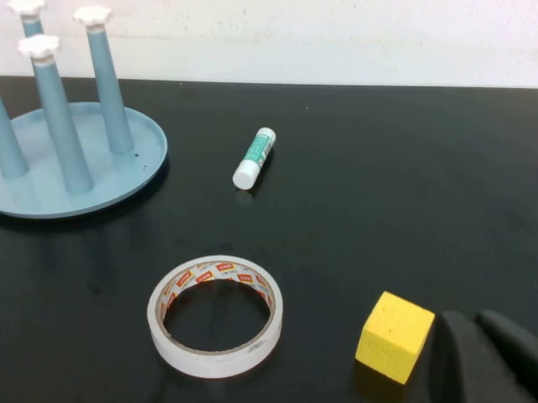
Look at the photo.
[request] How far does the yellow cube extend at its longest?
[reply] End to end, the yellow cube spans about 0.050 m.
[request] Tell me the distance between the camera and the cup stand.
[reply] From the lens, the cup stand is about 0.464 m away.
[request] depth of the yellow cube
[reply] The estimated depth of the yellow cube from the camera is 0.310 m.
